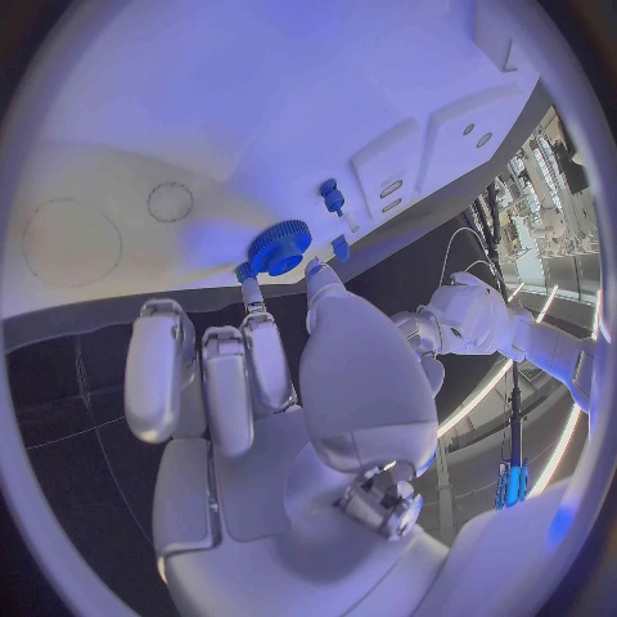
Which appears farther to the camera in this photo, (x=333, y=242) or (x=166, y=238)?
(x=333, y=242)

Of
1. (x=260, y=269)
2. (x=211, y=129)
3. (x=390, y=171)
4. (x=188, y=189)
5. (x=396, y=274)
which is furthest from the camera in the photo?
(x=396, y=274)

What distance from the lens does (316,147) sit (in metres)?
0.08

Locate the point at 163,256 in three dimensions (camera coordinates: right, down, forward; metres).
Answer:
(-0.096, -0.029, 0.095)

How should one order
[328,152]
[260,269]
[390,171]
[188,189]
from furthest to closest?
[260,269] → [390,171] → [328,152] → [188,189]

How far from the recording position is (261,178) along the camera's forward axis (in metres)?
0.09

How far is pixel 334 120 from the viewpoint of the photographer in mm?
67

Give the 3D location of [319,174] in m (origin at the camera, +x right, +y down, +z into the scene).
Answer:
(0.011, -0.071, 0.102)

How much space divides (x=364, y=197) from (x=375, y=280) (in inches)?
22.41

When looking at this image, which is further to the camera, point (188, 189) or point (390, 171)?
point (390, 171)

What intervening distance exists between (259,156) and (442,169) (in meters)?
0.19

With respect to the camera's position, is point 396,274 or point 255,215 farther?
point 396,274

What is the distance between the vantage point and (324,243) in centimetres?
22.1

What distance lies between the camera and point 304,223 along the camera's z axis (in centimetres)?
14.9

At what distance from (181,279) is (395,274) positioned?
0.68 metres

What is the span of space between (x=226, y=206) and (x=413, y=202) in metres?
0.24

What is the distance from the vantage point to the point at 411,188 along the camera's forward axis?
0.15 meters

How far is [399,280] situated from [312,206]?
608 mm

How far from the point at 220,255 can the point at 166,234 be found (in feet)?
0.18

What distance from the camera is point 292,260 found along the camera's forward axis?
15.9cm

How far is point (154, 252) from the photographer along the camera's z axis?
0.285ft

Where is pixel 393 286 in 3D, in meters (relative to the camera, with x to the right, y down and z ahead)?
(0.361, -0.070, 0.631)

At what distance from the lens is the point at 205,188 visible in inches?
2.83
